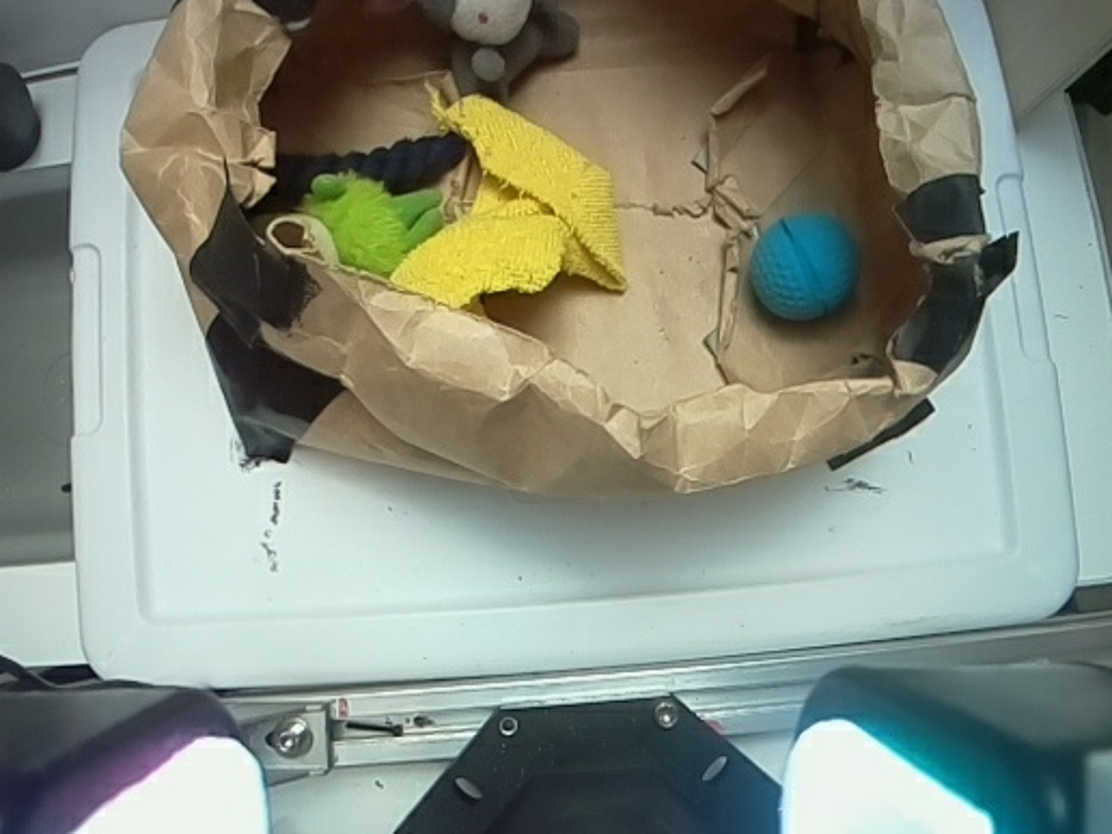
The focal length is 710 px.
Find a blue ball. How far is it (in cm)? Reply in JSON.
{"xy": [804, 261], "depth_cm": 26.1}
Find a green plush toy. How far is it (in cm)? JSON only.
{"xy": [365, 220], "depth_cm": 27.1}
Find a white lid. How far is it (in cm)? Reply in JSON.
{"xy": [559, 557], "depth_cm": 28.9}
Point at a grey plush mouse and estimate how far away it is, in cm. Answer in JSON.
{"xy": [494, 7], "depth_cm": 25.9}
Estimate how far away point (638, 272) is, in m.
0.305
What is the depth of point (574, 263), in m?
0.282
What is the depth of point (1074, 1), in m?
0.239
